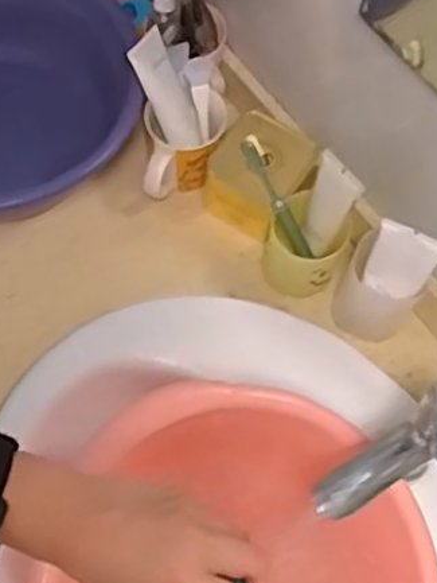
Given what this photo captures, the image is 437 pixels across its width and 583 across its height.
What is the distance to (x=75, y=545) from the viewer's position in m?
0.441

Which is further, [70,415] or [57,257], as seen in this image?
[57,257]

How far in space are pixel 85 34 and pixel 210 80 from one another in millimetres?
140

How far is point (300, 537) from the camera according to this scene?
778mm

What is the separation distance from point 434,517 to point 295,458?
143 millimetres

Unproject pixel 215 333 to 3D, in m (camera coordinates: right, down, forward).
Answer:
(-0.003, 0.041, 0.820)

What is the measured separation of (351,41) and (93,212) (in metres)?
0.315

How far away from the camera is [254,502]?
0.780 meters

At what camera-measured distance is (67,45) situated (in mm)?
883

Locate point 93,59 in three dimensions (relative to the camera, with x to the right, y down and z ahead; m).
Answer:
(-0.130, -0.238, 0.871)

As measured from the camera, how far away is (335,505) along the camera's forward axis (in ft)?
2.117

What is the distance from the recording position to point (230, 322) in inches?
32.37

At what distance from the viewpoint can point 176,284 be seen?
0.868 meters

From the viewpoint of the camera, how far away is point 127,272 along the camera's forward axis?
2.837ft

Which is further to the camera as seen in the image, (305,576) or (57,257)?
(57,257)

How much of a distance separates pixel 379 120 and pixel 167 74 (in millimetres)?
212

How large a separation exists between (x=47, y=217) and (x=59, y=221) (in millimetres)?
13

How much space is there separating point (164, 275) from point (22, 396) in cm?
19.4

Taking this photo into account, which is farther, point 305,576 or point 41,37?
point 41,37

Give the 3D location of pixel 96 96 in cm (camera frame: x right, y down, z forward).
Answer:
(-12.7, -20.0, 86.7)

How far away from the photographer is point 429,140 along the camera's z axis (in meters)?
0.773
